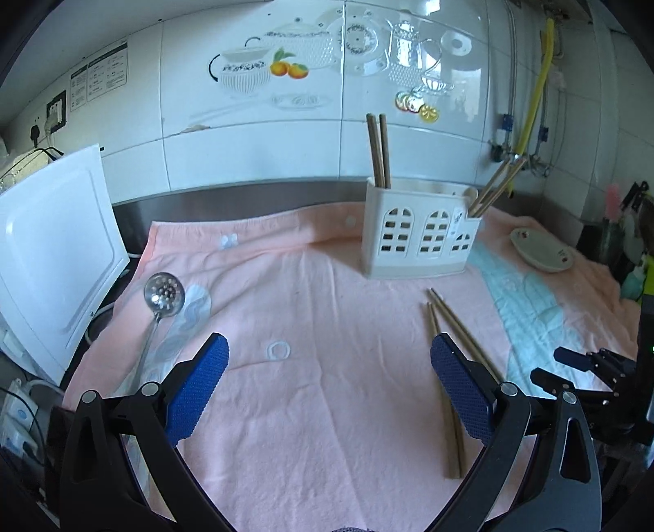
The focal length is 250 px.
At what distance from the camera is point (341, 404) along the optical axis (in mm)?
217

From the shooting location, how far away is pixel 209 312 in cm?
30.5

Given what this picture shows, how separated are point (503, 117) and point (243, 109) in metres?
0.567

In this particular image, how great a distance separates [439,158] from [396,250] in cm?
26.2

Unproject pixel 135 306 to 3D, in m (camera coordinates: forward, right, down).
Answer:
(0.270, -0.270, 0.059)

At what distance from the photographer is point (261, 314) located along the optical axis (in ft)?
1.019

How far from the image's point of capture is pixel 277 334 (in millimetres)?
288

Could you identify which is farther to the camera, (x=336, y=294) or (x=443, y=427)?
(x=336, y=294)

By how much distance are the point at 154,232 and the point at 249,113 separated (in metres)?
0.280

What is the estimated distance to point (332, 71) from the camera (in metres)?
0.338

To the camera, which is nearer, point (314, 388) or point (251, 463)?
point (251, 463)

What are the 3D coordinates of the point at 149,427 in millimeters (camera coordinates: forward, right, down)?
(45, -50, 46)

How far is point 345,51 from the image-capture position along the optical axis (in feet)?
1.045

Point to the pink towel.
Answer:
(310, 409)

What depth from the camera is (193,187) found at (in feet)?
1.341

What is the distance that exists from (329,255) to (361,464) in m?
0.329

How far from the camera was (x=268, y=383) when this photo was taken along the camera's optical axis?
231 millimetres
